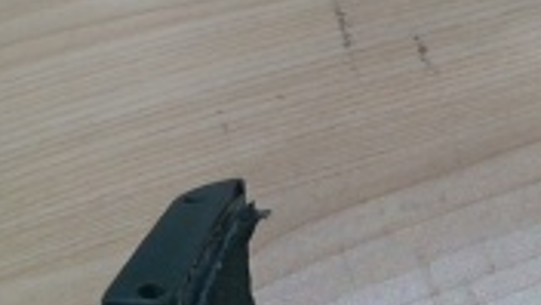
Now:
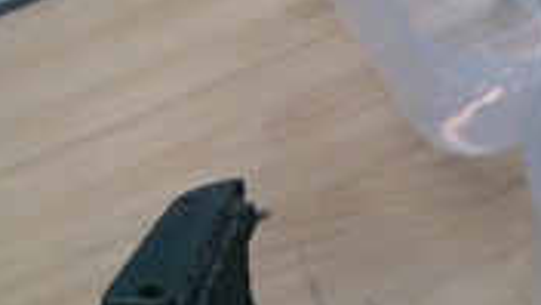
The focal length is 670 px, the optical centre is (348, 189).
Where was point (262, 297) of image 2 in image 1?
[272, 21]
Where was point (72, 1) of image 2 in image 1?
out of view
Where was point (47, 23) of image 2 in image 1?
out of view
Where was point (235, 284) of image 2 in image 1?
on the gripper
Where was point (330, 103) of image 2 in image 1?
out of view
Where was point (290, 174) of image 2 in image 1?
out of view
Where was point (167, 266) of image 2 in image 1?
on the gripper
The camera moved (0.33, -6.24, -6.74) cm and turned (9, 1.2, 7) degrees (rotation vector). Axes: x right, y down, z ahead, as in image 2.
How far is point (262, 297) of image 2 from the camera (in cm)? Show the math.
Same point in image 1: (272, 21)
Lens distortion: small
With the camera's turn undone = (272, 21) rotated by (-9, -1.2, -7) degrees = (247, 140)
Shift in y = 140 - 297 = -157 px
Pixels from centre = 140 - 189 = -49 px
Depth = (focal length · move down - pixels from centre · move ahead) / shift = (670 · (-6.24) - (-49) · (-6.74)) / (-157) = (-4180.8 - 330.26) / (-157) = -4511.06 / (-157) = 28.7 cm
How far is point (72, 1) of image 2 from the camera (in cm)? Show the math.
Same point in image 1: out of view, so can't triangulate
Depth ≈ 42.7 cm
